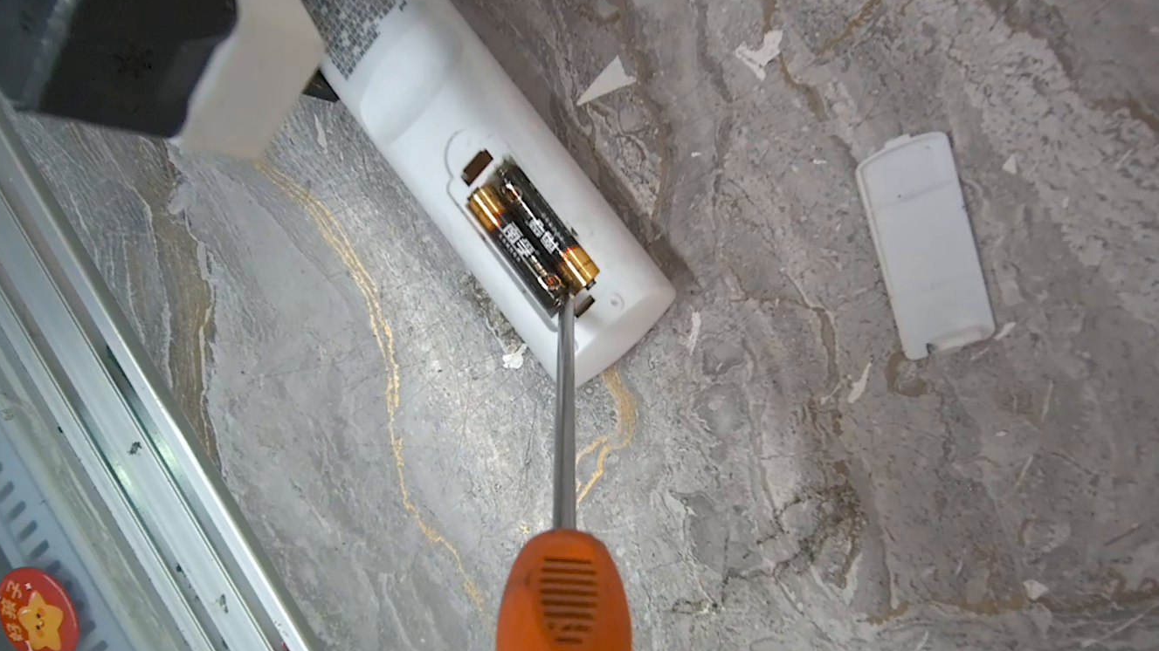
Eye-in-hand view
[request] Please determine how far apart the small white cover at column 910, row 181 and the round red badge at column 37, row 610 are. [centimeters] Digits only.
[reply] 40.8
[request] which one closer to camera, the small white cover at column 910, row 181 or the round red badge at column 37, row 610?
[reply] small white cover
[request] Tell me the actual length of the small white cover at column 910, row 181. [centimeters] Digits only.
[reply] 6.1
